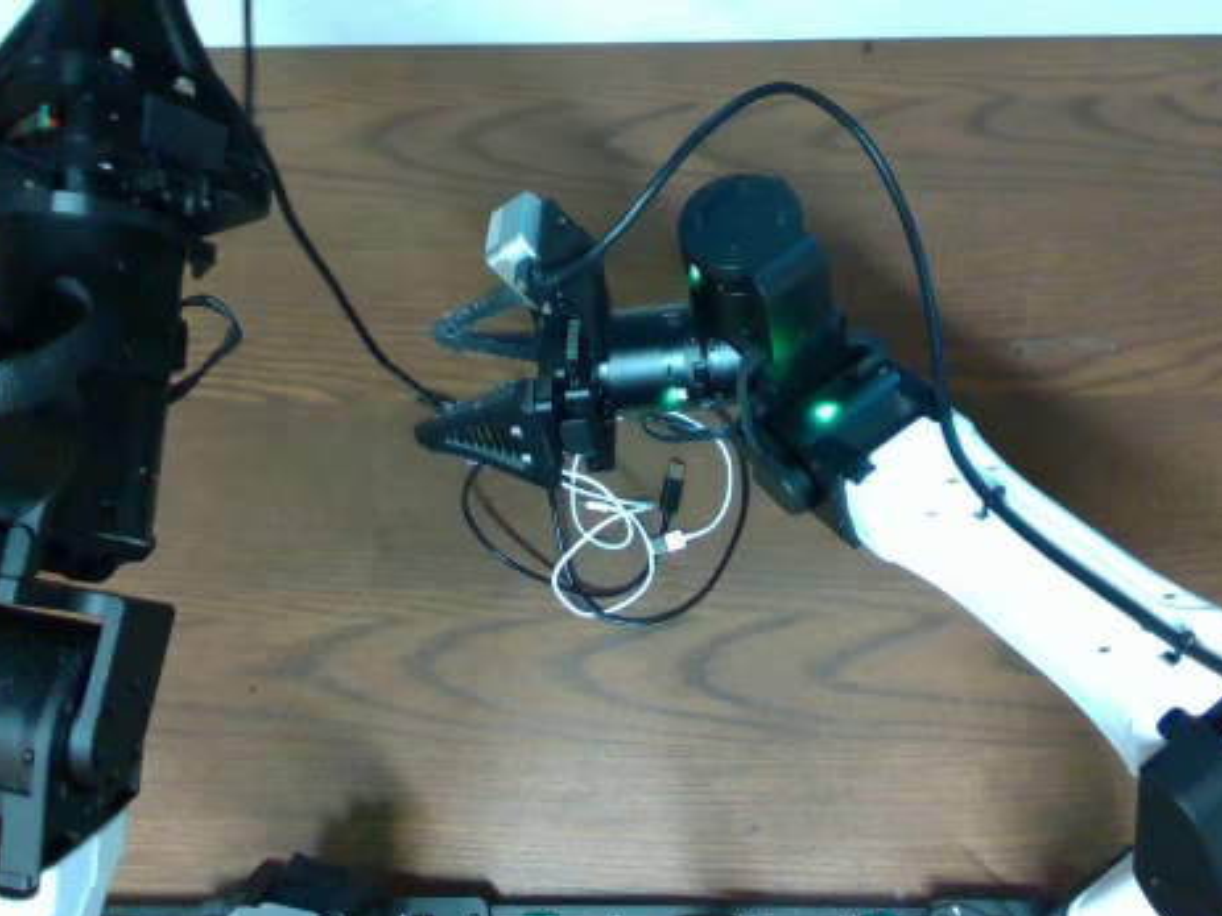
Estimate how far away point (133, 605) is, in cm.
34.5
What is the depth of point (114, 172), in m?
0.350
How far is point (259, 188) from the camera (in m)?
0.368
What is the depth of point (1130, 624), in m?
0.460
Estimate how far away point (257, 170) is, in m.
0.368
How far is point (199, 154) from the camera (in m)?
0.383
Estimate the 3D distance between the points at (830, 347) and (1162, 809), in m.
0.258
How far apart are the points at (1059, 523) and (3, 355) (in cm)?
39.6
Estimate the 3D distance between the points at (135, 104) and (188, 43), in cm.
5.9
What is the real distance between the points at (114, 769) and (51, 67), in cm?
20.2
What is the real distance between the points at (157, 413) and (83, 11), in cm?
12.1
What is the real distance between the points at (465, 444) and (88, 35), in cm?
31.1
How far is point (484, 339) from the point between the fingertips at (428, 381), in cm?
4.6
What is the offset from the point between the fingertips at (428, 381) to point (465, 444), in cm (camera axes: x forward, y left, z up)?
-2.7, -2.3, -3.5
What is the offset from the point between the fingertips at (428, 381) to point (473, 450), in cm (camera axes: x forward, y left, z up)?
-2.6, -2.7, -3.8
